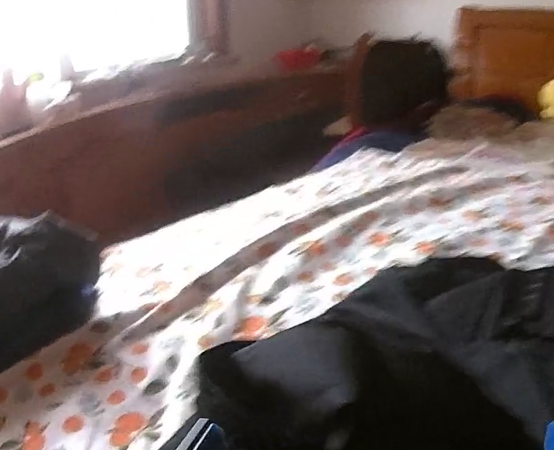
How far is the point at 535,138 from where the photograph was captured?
1.21m

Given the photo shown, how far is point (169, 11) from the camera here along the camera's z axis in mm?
1797

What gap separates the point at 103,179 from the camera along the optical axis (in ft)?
3.86

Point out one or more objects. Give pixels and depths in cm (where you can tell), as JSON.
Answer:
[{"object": "coat", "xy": [527, 373], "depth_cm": 28.1}, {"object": "rolled sleeve", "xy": [281, 387]}]

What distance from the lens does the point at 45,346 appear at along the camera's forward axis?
0.44m

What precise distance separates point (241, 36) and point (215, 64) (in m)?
0.23

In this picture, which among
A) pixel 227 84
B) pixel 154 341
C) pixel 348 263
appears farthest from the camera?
pixel 227 84

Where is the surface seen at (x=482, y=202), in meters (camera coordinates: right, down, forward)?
(0.358, -0.049, 0.695)

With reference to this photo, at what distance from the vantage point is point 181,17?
184.7cm

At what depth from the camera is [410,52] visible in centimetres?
137.5

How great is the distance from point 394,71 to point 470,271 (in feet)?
3.56

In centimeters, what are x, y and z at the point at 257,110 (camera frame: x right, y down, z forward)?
(-8.7, -43.4, 159.1)

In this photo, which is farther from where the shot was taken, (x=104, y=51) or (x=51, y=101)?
(x=104, y=51)

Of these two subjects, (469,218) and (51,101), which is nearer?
(469,218)

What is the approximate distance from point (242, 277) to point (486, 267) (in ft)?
0.94

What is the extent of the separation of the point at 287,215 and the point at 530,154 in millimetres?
794

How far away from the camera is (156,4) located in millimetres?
1744

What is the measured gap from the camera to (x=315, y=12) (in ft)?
7.29
